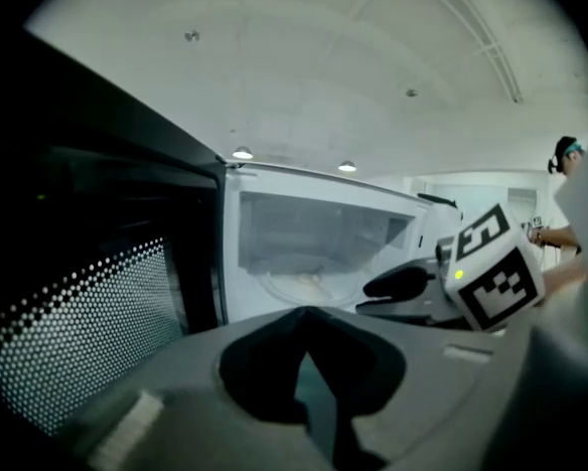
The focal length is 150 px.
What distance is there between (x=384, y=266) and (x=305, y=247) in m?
0.255

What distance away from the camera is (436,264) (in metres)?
0.138

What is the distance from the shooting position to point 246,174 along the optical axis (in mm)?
157

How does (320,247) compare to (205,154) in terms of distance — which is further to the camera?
(320,247)

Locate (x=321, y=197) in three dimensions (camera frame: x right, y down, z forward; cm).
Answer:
(3.5, -4.7, 18.5)

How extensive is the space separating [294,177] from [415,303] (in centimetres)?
18.9

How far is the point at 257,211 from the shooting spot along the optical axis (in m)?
0.442

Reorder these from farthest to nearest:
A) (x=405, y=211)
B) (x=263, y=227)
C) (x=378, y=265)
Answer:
(x=263, y=227), (x=378, y=265), (x=405, y=211)

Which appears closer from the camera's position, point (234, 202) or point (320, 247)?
point (234, 202)

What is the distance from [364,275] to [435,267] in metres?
0.262

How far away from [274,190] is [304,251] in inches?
14.19

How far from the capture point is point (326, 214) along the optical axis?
0.492 metres

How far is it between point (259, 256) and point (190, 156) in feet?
1.307

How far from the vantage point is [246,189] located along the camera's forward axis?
0.161 m

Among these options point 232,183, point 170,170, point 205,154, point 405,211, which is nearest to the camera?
point 170,170

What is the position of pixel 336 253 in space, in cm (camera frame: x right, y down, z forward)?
(15.3, 6.3, 52.8)

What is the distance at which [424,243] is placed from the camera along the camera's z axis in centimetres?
23.9

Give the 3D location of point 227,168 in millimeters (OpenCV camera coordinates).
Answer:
(-72, -72, 148)

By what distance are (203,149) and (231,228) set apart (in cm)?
9.0

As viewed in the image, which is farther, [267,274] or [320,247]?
[320,247]

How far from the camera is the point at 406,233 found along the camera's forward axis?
25.6 cm

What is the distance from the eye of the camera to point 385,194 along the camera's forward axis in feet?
0.671

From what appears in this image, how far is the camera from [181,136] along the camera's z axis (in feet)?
0.219
